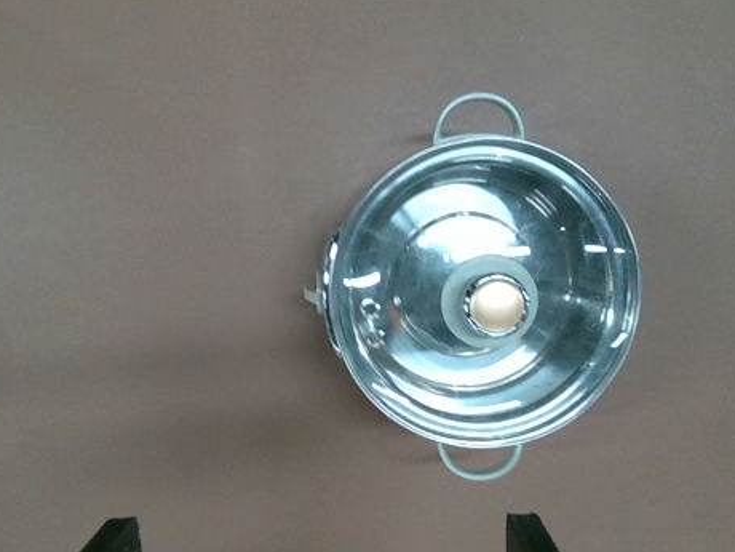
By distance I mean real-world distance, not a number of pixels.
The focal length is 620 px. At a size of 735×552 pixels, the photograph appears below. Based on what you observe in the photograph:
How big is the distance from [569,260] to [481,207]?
92 mm

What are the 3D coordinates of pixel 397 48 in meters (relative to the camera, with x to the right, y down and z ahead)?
(0.028, -0.215, 0.596)

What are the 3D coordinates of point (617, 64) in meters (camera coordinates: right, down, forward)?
(0.238, -0.201, 0.595)

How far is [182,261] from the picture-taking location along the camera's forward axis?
2.007ft

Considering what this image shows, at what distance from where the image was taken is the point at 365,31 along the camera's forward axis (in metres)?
0.59

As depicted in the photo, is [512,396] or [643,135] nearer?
[512,396]

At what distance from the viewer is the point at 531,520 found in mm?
136

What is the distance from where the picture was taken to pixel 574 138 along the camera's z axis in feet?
1.97

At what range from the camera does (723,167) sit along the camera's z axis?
601 millimetres

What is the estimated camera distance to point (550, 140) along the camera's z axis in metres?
0.60

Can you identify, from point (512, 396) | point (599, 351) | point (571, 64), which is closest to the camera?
point (599, 351)

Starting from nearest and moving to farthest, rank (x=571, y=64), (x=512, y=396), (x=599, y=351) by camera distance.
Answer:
(x=599, y=351) < (x=512, y=396) < (x=571, y=64)

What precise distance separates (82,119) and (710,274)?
0.63 metres

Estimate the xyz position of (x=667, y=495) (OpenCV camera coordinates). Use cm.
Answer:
(30.8, 22.6, 62.5)

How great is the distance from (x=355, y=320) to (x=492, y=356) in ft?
0.48

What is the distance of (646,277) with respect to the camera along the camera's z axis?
2.000 ft

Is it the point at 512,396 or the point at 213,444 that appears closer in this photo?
the point at 512,396

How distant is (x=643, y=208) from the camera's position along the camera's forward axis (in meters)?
0.60

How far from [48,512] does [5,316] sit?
21.0 centimetres

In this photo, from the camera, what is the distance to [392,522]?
0.63 metres

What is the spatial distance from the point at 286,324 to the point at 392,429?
0.15m

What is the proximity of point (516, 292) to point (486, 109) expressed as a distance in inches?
9.48
